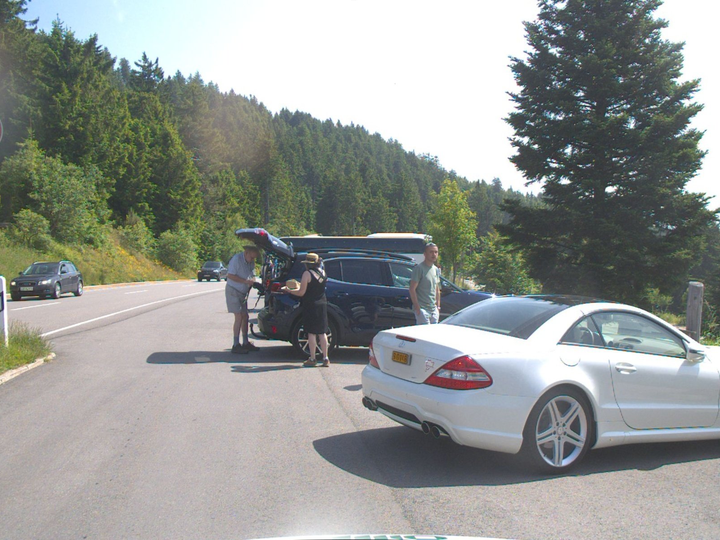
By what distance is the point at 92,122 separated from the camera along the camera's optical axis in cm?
5969

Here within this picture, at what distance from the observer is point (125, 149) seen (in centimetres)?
7046

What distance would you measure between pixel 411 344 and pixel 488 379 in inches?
30.6

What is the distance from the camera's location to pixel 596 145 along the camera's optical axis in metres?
19.1

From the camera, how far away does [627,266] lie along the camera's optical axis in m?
18.7

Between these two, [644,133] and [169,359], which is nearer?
[169,359]

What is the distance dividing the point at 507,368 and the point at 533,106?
1658 cm

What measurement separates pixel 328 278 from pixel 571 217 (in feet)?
32.8

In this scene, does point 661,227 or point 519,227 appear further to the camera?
point 519,227

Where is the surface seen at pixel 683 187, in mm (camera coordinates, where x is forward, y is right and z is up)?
(19582, 8683, 2108)

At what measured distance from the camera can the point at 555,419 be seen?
564cm

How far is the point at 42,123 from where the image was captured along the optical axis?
184ft

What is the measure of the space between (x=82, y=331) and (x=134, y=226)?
5544 centimetres

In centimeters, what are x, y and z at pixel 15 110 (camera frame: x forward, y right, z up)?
(5964, -2846, 1254)

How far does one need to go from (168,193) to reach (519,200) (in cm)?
6216

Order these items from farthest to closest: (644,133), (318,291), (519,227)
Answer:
(519,227) → (644,133) → (318,291)

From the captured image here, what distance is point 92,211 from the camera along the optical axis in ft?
165

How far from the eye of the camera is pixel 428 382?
5713 millimetres

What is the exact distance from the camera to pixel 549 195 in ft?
64.9

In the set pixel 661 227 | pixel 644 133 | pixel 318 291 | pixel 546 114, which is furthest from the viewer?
pixel 546 114

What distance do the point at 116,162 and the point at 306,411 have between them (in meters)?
66.9

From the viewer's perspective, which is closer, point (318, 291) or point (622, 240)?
point (318, 291)

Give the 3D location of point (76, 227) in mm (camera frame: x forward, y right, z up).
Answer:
(52738, -20685, 2947)
